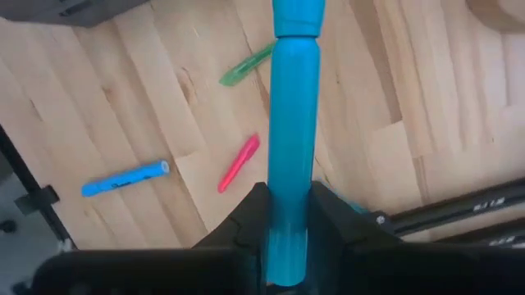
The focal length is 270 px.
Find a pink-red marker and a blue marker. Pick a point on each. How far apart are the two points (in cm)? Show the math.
Pink-red marker: at (252, 144), depth ≈ 32.2 cm
Blue marker: at (157, 169), depth ≈ 32.5 cm
Gap in the image plane ≈ 12.0 cm
Depth gap = 32.5 - 32.2 = 0.3 cm
Distance = √(gap in the image plane² + depth gap²) = √(12.0² + 0.3²) = 12.0 cm
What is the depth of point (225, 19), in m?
0.290
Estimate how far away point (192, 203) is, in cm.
35.2
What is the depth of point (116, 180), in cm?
33.2
